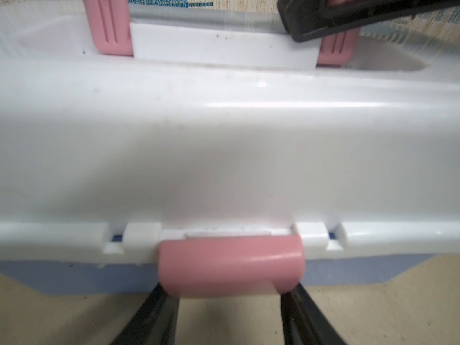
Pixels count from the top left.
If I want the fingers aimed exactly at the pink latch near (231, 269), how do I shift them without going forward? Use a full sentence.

Lining the jaws up with the pink latch near (231, 269) requires a translation of 0 cm to the right and 3 cm up.

